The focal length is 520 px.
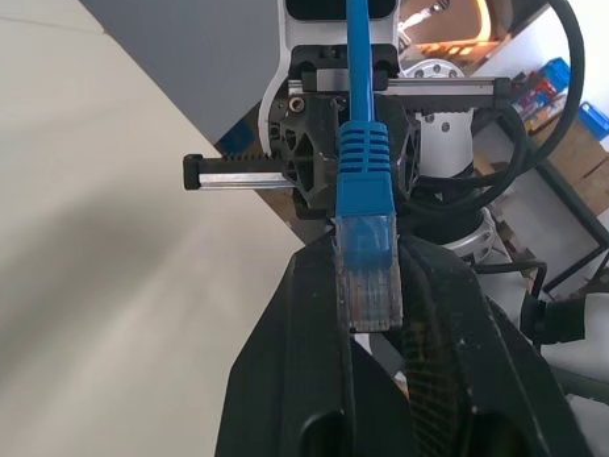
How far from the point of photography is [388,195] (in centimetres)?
9.1

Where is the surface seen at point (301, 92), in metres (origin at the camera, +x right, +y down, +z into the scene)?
(-0.001, -0.048, 0.183)

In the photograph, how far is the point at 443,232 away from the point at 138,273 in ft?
0.645

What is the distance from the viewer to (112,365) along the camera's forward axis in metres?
0.276

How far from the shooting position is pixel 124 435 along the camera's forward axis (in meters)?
0.253

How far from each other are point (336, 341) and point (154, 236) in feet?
1.122

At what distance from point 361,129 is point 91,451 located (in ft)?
0.678

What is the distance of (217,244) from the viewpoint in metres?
0.455

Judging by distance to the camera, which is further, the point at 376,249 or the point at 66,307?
the point at 66,307

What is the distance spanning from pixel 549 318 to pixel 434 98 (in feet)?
0.636

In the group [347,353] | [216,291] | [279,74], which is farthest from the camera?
[216,291]

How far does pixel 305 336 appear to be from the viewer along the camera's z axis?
6.8cm

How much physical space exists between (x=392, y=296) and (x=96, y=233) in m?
0.295

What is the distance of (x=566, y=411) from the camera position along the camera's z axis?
0.060m

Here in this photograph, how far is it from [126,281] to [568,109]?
0.875 feet

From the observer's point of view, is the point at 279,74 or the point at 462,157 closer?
the point at 279,74

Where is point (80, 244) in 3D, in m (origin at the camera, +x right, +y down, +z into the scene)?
(-0.137, 0.010, 0.323)

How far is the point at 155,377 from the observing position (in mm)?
293

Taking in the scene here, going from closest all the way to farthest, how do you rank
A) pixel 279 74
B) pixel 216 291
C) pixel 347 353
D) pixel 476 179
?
1. pixel 347 353
2. pixel 279 74
3. pixel 476 179
4. pixel 216 291

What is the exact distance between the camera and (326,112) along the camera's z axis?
0.173m

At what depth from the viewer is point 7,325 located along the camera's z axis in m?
0.246

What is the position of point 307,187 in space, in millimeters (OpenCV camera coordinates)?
(1, -14, 173)
